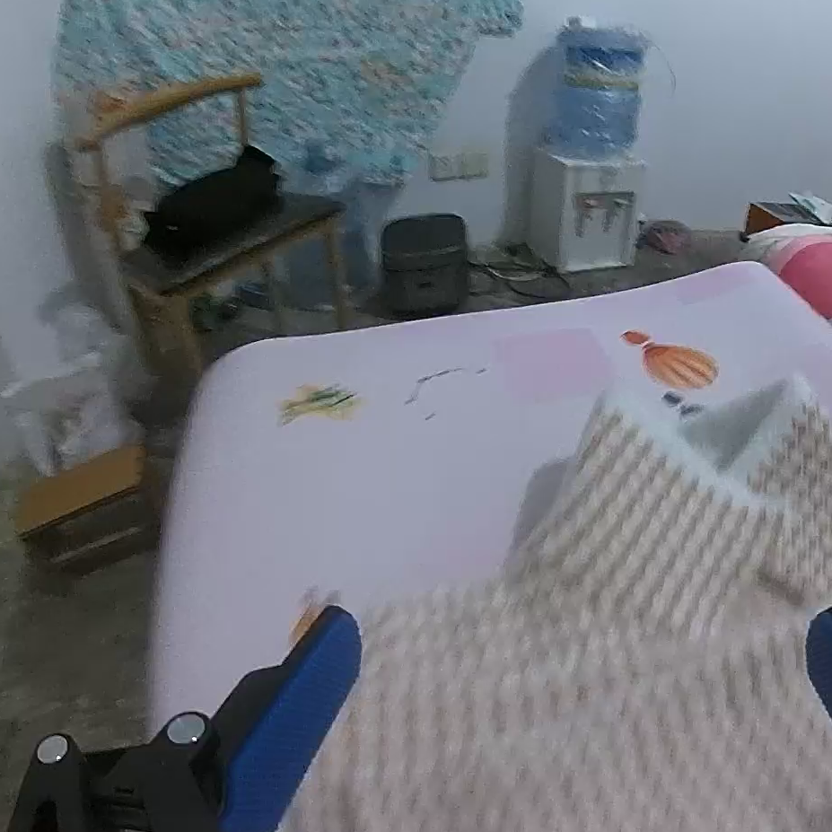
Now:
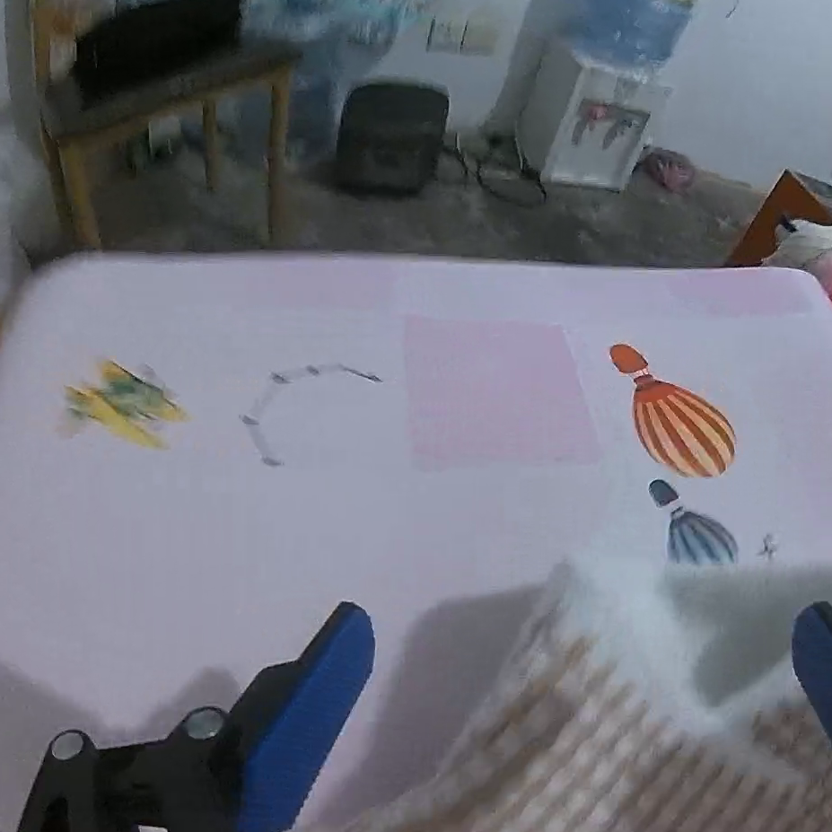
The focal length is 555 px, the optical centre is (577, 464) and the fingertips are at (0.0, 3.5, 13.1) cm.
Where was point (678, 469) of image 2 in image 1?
[679, 387]
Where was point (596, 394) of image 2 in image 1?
[619, 358]
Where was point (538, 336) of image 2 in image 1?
[575, 335]
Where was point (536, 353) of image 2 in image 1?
[576, 344]
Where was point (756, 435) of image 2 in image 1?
[731, 362]
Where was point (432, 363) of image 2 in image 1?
[512, 359]
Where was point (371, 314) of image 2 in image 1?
[467, 343]
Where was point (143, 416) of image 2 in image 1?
[338, 407]
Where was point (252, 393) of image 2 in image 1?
[407, 388]
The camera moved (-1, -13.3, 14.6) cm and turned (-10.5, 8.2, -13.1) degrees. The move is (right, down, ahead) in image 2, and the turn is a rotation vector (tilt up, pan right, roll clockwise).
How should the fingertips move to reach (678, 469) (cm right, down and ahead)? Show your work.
In image 1: (679, 387)
Lens distortion: small
With the camera's turn undone = (679, 387) rotated by (10.5, -8.2, 13.1) degrees = (628, 300)
Parallax in y = 300 - 469 = -169 px
Pixels from centre = 300 - 464 = -164 px
Depth = (focal length * move down - pixels from centre * move ahead) / parallax = (555 * (-13.3) - (-164) * 14.6) / (-169) = (-7381.5 - (-2394.4)) / (-169) = -4987.1 / (-169) = 29.5 cm
Right of the camera = (x - centre x) * depth / focal length = (678 - 577) * 29.5 / 555 = 5.4 cm
Down from the camera = (y - centre y) * depth / focal length = (469 - 464) * 29.5 / 555 = 0.3 cm
From the fingertips = (right, down, depth) - fingertips = (5.4, 0.3, 29.5) - (0.0, 3.5, 13.1) = (5.4, -3.2, 16.4) cm
Would the fingertips close on that exact spot? no
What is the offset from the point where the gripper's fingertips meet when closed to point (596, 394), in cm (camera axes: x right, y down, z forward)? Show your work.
In image 1: (619, 358)
Lens distortion: small
With the camera's turn undone = (619, 358) rotated by (10.5, -8.2, 13.1) degrees = (576, 253)
Parallax in y = 253 - 394 = -141 px
Pixels from centre = 253 - 464 = -211 px
Depth = (focal length * move down - pixels from centre * move ahead) / parallax = (555 * (-13.3) - (-211) * 14.6) / (-141) = (-7381.5 - (-3080.6)) / (-141) = -4300.9 / (-141) = 30.5 cm
Right of the camera = (x - centre x) * depth / focal length = (596 - 577) * 30.5 / 555 = 1.0 cm
Down from the camera = (y - centre y) * depth / focal length = (394 - 464) * 30.5 / 555 = -3.8 cm
From the fingertips = (right, down, depth) - fingertips = (1.0, -3.8, 30.5) - (0.0, 3.5, 13.1) = (1.0, -7.3, 17.4) cm
Would the fingertips close on that exact spot? no
